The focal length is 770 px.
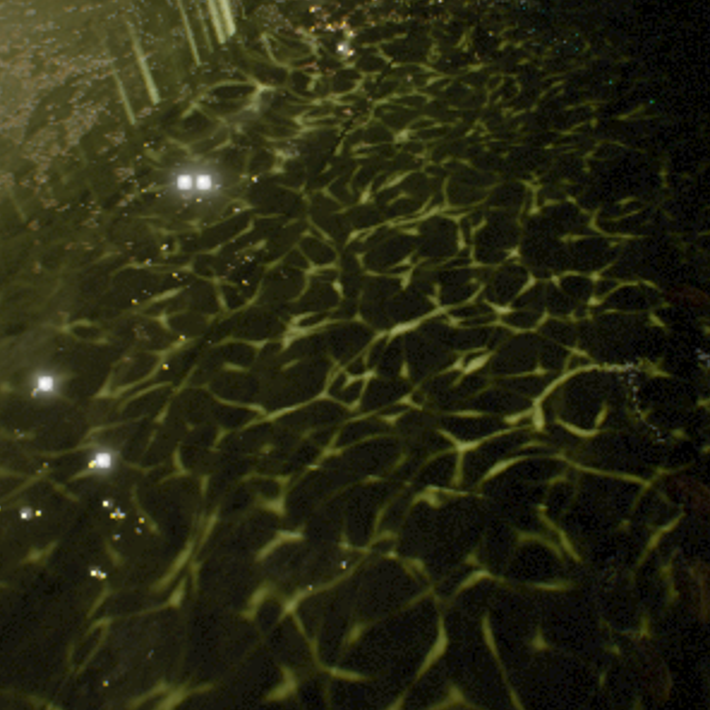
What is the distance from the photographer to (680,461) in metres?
6.49

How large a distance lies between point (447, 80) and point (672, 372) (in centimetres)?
719

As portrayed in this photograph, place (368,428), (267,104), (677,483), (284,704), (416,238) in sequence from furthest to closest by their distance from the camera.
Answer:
(267,104)
(416,238)
(368,428)
(284,704)
(677,483)

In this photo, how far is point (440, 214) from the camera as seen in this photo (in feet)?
31.8

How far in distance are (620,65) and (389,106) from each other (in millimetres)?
3927

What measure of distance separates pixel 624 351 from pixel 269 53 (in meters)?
8.14

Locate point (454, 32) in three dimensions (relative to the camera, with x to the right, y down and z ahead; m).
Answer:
(1.84, -5.99, 13.35)

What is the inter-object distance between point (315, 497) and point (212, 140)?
19.7ft

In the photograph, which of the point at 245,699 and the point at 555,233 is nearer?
the point at 245,699

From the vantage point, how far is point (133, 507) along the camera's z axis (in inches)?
285

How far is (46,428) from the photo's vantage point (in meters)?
7.81

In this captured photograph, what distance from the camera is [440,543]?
6454mm

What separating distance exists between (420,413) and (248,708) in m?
2.75

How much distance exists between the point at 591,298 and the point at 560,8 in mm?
7657

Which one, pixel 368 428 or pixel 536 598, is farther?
pixel 368 428

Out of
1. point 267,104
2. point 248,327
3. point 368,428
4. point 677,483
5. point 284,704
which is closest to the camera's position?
point 677,483

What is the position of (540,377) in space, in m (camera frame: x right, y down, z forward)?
(1.86, 0.19, 7.60)

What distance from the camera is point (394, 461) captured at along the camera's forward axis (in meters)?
7.04

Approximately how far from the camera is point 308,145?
35.9ft

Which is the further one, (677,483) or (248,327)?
(248,327)

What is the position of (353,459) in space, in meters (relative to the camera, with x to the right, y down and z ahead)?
(0.02, 0.87, 7.15)

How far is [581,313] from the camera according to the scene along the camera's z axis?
8079 millimetres

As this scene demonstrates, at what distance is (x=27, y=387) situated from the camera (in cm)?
799
